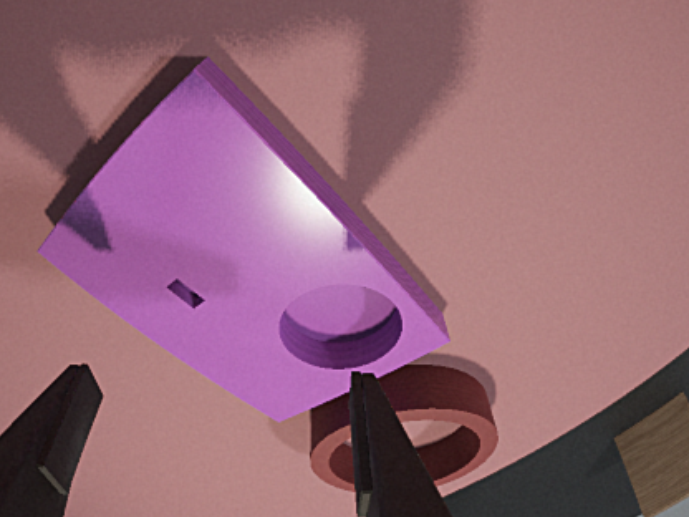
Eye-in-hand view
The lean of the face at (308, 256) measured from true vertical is 90 degrees.
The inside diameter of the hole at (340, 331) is 4.4 cm.
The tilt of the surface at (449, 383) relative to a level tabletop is 90 degrees.
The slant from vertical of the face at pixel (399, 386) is 0 degrees.
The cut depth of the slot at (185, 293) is 0.6 cm.
